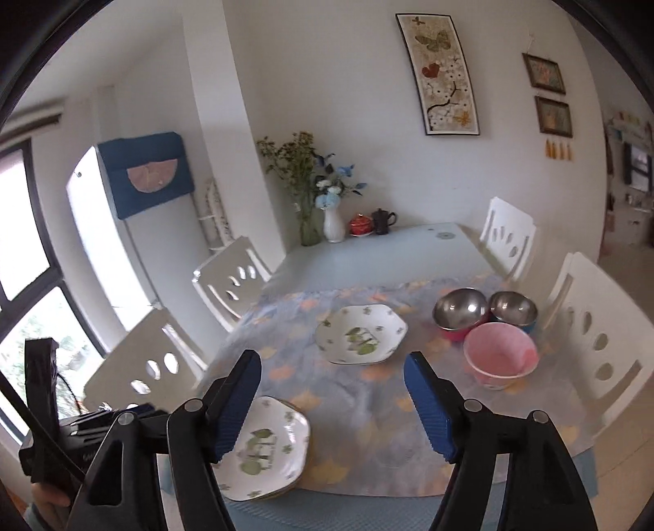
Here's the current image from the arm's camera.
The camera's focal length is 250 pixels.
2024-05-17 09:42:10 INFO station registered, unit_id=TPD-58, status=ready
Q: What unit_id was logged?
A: The logged unit_id is TPD-58.
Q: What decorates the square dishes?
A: They have a green leaf design in the middle with smaller leaf motifs around the rim.
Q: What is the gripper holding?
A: Nothing
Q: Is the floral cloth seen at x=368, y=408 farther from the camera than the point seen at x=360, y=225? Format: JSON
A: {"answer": false}
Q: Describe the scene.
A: A dining table with a patterned cloth stands against a white wall, surrounded by white chairs with oval cutouts. Dishes and bowls sit on the cloth, with vases of flowers at the far end. Framed pictures hang on the wall, and a window lets in light on the left.
